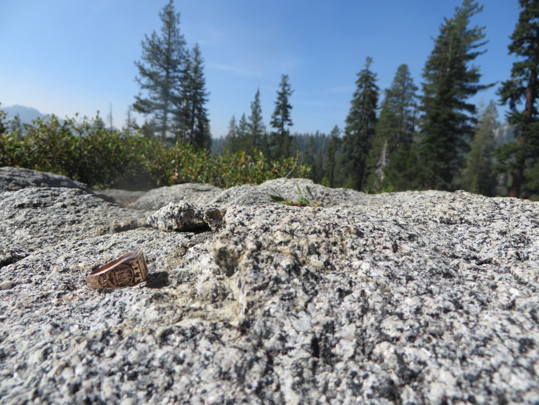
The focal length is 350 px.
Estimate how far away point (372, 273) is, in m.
0.187
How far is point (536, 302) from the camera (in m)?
0.165
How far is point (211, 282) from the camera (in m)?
0.201
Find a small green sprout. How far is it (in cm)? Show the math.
Location: (299, 200)
Endpoints: (269, 196), (322, 203)
Apparent size = √((322 − 269)² + (203 − 196)²) = 53 px
Physical size ≈ 4.5 cm
Distance = focal length × physical size ÷ apparent size = 350 × 4.5 ÷ 53 = 29.7 cm
